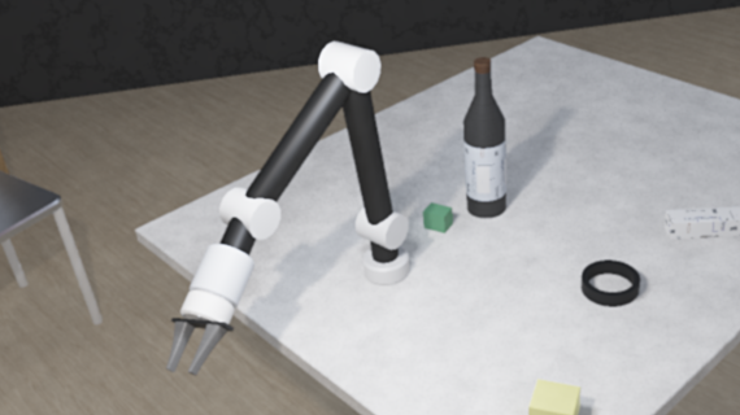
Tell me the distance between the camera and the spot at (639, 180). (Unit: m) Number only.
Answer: 1.67
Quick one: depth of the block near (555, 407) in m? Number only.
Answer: 1.15
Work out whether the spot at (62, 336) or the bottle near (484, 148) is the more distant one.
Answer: spot at (62, 336)
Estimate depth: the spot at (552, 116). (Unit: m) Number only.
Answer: 1.92
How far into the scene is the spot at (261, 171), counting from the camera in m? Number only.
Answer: 1.28
